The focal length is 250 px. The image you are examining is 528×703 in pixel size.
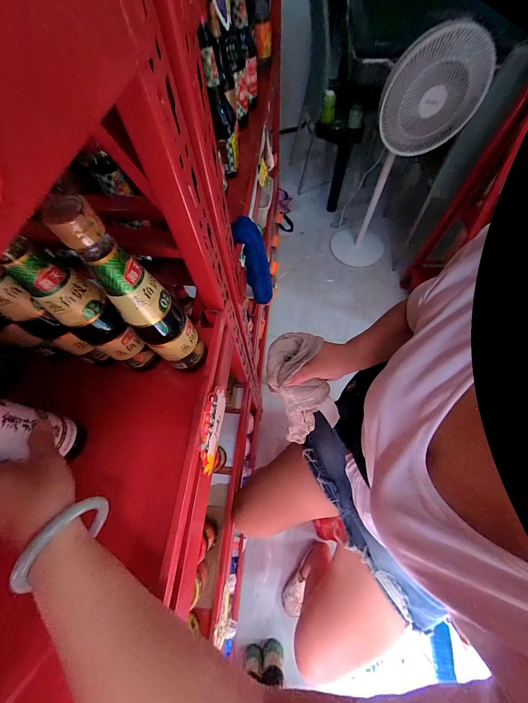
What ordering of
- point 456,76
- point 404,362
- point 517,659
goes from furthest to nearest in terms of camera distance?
point 456,76 → point 404,362 → point 517,659

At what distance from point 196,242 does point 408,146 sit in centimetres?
130.2

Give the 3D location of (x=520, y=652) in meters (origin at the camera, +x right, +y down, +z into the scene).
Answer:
(0.143, 0.168, 0.139)

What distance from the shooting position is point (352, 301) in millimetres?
1557

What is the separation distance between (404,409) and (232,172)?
2.183ft

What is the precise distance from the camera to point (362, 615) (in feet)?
1.624

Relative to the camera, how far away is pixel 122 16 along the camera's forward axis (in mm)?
136

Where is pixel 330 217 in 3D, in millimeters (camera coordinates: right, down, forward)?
(517, -1046, 1948)

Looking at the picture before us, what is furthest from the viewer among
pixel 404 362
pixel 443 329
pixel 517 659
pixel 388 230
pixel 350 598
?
pixel 388 230

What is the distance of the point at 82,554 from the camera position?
0.213 m

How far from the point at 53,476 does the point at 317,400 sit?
1.010ft

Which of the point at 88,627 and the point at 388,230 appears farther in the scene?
the point at 388,230

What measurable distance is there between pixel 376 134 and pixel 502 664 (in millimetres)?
2312

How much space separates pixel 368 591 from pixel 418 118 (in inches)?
60.40

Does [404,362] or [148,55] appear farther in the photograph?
[404,362]

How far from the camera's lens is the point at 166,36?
17.7 cm

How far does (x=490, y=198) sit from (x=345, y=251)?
31.93 inches

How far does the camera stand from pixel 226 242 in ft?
1.178

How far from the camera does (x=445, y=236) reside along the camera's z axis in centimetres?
128.3

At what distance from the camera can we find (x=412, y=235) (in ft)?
4.791

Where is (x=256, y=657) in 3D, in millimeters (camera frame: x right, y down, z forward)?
(-23, 986, 803)

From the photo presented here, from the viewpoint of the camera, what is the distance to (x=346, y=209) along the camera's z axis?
1.945 m
